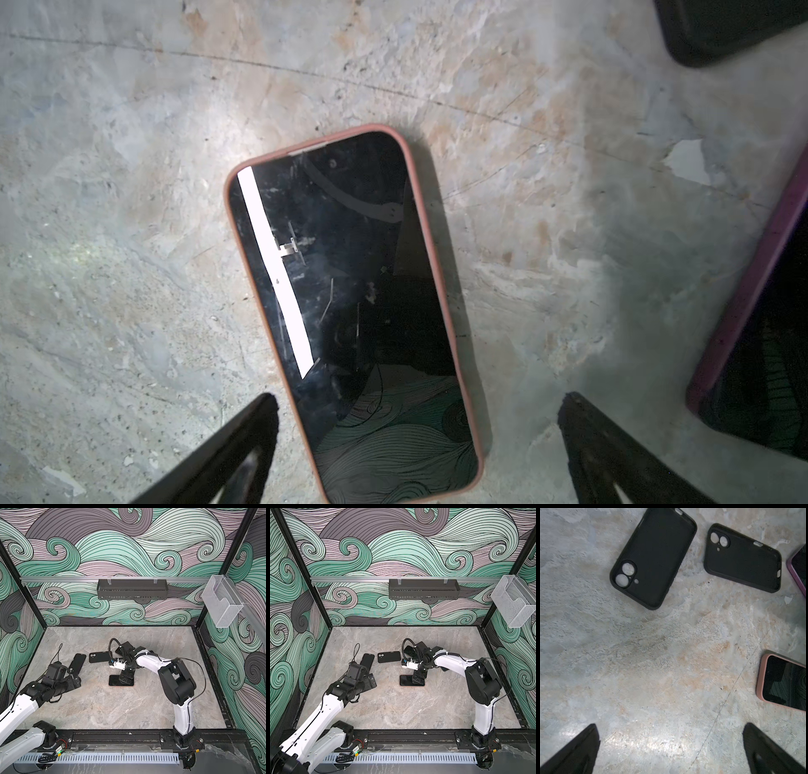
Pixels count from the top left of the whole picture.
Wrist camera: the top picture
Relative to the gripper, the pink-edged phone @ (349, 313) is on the left.
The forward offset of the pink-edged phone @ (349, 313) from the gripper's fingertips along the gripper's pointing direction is 0.032 meters.
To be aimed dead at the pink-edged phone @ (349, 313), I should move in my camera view up.
